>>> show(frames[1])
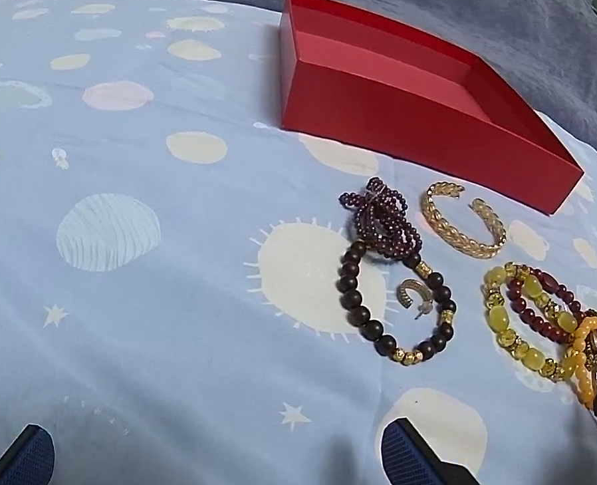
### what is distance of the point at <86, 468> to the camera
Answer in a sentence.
The depth of the point at <86, 468> is 0.097 m.

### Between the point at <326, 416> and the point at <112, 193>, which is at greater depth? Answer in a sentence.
Out of the point at <326, 416> and the point at <112, 193>, the one further from the camera is the point at <112, 193>.

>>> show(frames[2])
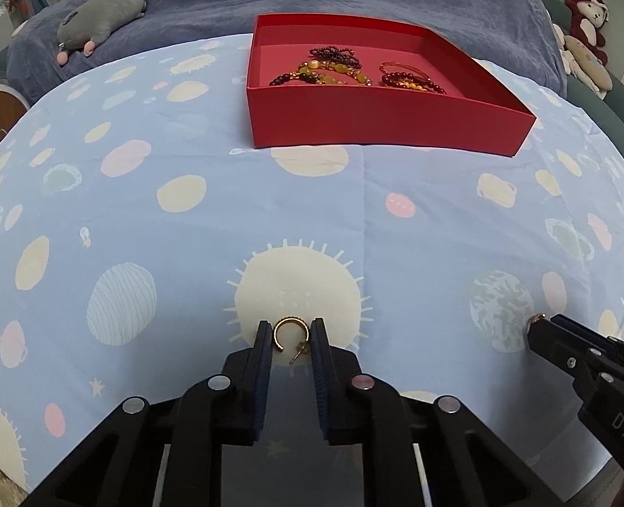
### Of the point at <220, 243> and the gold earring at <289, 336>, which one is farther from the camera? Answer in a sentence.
Of the gold earring at <289, 336> and the point at <220, 243>, the more distant from the viewpoint is the point at <220, 243>.

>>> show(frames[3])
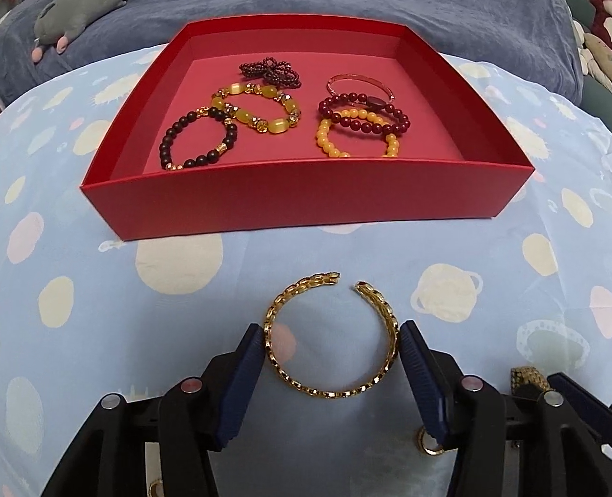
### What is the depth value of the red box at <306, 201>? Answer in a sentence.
From the viewpoint of this photo, the red box at <306, 201> is 0.136 m away.

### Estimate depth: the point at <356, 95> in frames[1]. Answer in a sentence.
The point at <356, 95> in frames[1] is at a depth of 0.237 m.

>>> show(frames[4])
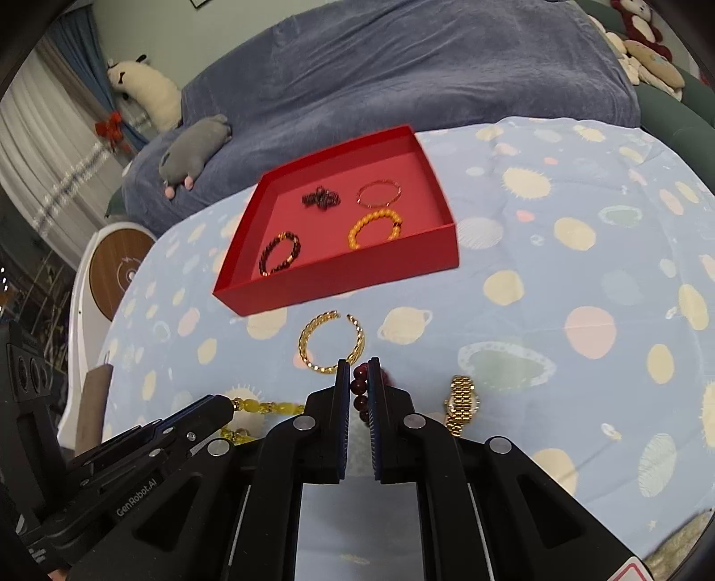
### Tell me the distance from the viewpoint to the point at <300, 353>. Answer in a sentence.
The point at <300, 353> is at a depth of 0.238 m.

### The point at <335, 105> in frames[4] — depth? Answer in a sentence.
Looking through the camera, the point at <335, 105> in frames[4] is about 0.800 m away.

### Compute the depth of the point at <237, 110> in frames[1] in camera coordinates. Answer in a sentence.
The estimated depth of the point at <237, 110> in frames[1] from the camera is 0.260 m.

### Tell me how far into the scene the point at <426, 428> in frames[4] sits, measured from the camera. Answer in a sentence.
The distance between the lens and the point at <426, 428> in frames[4] is 0.071 m.

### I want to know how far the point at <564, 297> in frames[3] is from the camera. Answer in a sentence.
The point at <564, 297> in frames[3] has a depth from the camera of 0.139 m.

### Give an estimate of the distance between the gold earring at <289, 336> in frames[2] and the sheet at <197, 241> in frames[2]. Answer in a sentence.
Measured in 3D, the distance from the gold earring at <289, 336> in frames[2] to the sheet at <197, 241> in frames[2] is 0.073 m.

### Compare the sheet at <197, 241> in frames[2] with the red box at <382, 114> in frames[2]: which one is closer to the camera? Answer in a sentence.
From the camera's viewpoint, the closer of the sheet at <197, 241> in frames[2] and the red box at <382, 114> in frames[2] is the sheet.

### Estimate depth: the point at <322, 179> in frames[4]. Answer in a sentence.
The point at <322, 179> in frames[4] lies at roughly 0.404 m from the camera.

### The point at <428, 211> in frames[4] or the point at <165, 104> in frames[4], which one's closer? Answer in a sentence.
Of the point at <165, 104> in frames[4] and the point at <428, 211> in frames[4], the camera is closer to the point at <428, 211> in frames[4].

